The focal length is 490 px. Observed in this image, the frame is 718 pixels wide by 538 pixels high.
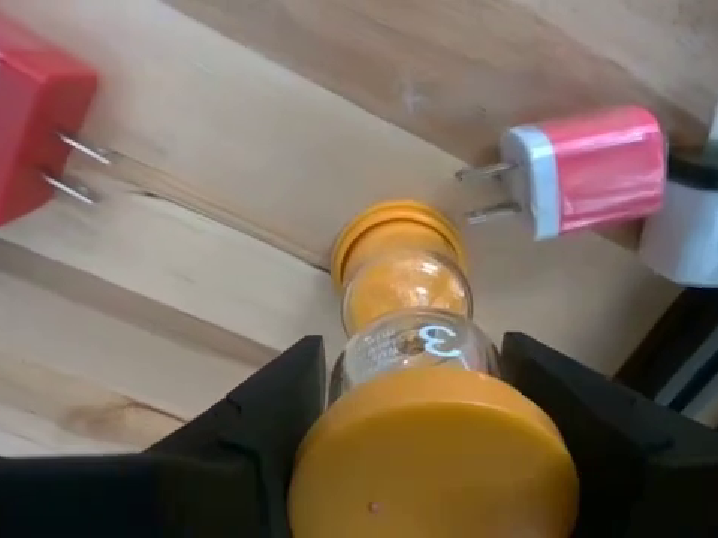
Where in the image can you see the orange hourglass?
(410,336)

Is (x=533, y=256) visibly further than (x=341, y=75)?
Yes

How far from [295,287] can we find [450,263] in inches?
2.40

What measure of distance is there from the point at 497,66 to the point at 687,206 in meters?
0.065

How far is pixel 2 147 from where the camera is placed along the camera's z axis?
0.120 meters

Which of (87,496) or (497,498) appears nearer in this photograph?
(87,496)

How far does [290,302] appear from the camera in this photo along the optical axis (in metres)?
0.168

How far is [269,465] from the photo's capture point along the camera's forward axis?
64mm

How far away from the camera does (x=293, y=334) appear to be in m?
0.173

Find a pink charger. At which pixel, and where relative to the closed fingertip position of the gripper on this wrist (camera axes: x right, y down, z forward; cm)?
(584, 169), offset (4.2, -4.3, 1.1)

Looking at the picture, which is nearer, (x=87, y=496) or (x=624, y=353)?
(x=87, y=496)

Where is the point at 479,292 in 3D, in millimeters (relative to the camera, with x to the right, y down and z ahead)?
(42, 8, 167)

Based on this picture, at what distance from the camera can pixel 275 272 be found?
6.44 inches

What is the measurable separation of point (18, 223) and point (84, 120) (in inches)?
1.67

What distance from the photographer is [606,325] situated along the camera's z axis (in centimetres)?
17.2

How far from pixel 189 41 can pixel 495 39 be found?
85mm

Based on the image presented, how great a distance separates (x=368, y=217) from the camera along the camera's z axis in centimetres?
14.9

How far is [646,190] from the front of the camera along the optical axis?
0.122 m

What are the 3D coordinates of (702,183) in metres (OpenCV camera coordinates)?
(0.091, -0.023, 0.125)
